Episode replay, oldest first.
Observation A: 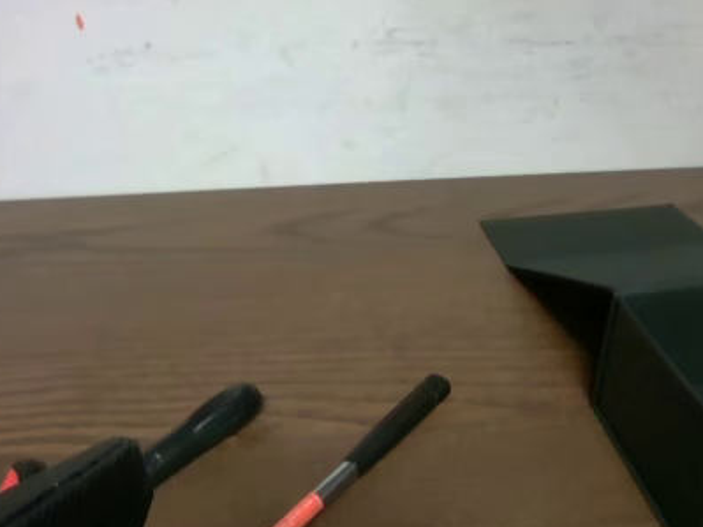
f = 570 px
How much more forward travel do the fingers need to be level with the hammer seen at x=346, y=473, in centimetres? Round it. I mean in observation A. approximately 14 cm
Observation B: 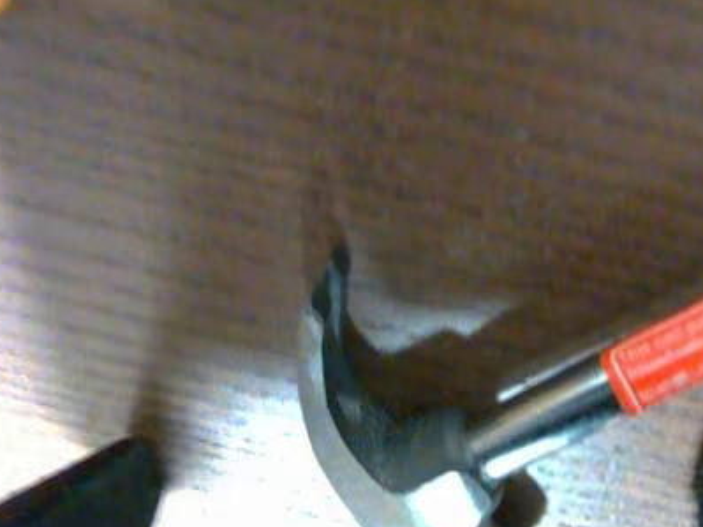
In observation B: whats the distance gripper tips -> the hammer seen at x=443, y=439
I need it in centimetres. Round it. approximately 2 cm
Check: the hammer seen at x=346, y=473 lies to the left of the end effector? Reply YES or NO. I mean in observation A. YES
